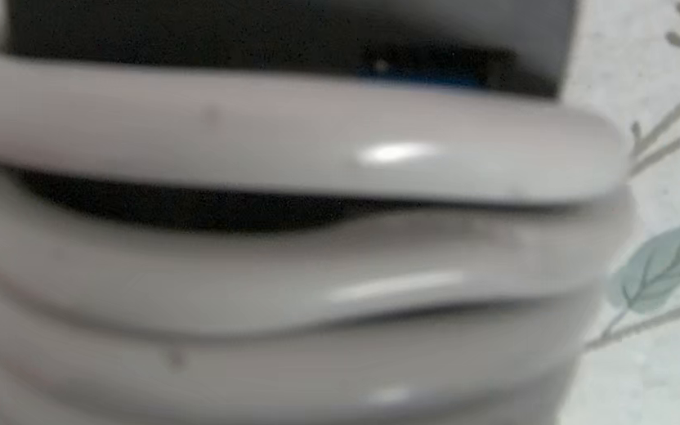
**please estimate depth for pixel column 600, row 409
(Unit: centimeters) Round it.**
12 centimeters.

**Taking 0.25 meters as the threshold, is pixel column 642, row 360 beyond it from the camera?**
Nope.

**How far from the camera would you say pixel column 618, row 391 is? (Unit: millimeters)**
114 millimeters.

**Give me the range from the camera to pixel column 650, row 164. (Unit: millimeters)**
100 millimeters.

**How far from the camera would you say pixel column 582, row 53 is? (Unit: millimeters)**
95 millimeters.

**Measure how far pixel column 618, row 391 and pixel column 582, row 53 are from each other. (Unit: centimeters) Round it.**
6 centimeters.

